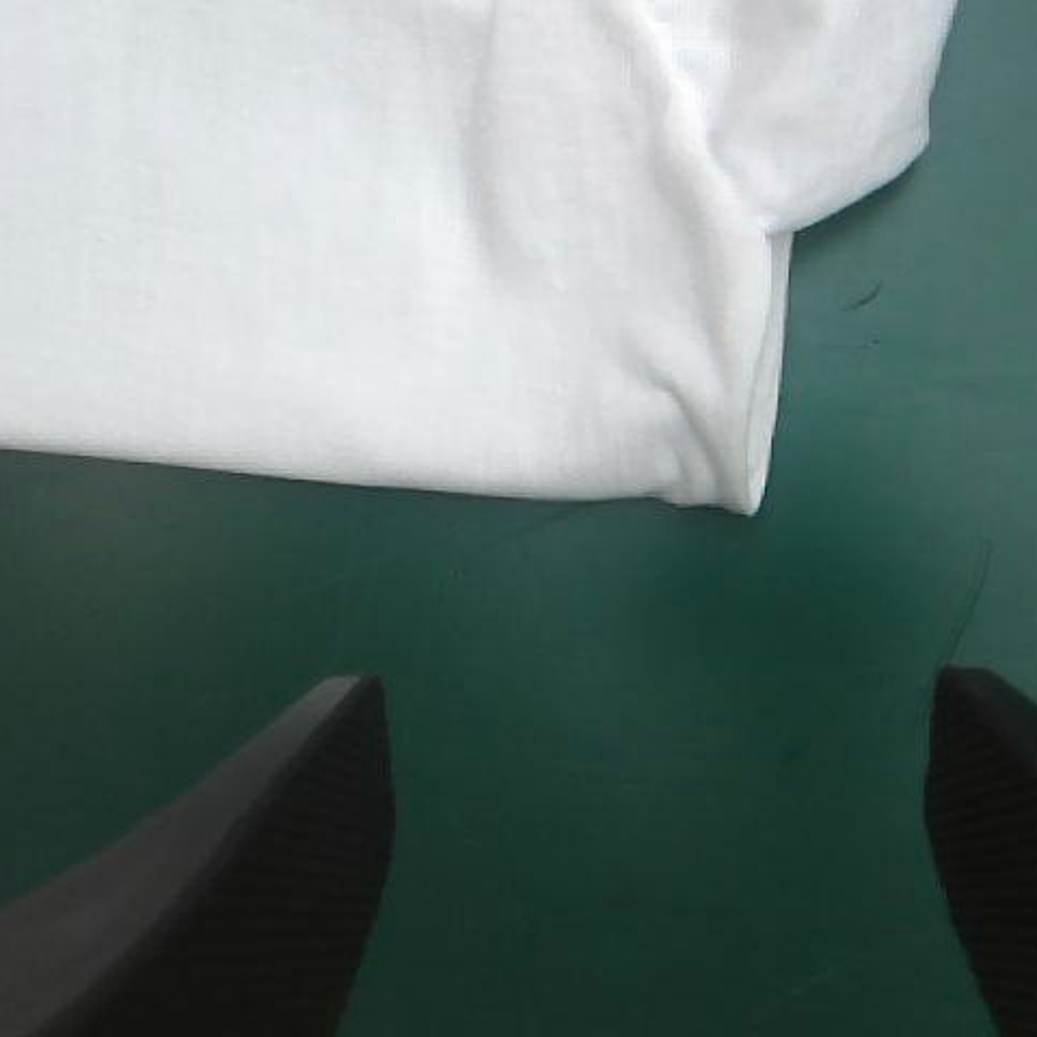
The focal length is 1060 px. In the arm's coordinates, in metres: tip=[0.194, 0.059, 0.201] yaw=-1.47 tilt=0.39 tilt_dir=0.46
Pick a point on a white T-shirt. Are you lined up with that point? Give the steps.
White T-shirt: at (389, 243)
Spot straight below the gripper: (715, 612)
Gap right in the image ≈ -0.077 m
Gap up in the image ≈ 0.083 m
Image right, in the arm's axes = (cos(yaw), sin(yaw)) = (cos(-1.47), sin(-1.47)) = (0.101, -0.995)
Image up, in the arm's axes = (-sin(yaw), cos(yaw)) = (0.995, 0.101)
Move = gap right * image right + gap up * image up = -0.077 * (0.101, -0.995) + 0.083 * (0.995, 0.101) = (0.075, 0.085) m
New position = tip + move = (0.194, 0.059) + (0.075, 0.085) = (0.269, 0.144) m
Distance to move = sqrt(0.075^2 + 0.085^2) = 0.113 m
Lined up (within 0.02 m)? 0.113 >= 0.02, so no
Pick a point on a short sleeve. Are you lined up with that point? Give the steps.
Short sleeve: at (813, 87)
Spot straight below the gripper: (715, 612)
Gap right in the image ≈ 0.019 m
Gap up in the image ≈ 0.108 m
Image right, in the arm's axes = (cos(yaw), sin(yaw)) = (cos(-1.47), sin(-1.47)) = (0.101, -0.995)
Image up, in the arm's axes = (-sin(yaw), cos(yaw)) = (0.995, 0.101)
Move = gap right * image right + gap up * image up = 0.019 * (0.101, -0.995) + 0.108 * (0.995, 0.101) = (0.109, -0.008) m
New position = tip + move = (0.194, 0.059) + (0.109, -0.008) = (0.303, 0.051) m
Distance to move = sqrt(0.109^2 + (-0.008)^2) = 0.109 m
Lined up (within 0.02 m)? 0.109 >= 0.02, so no
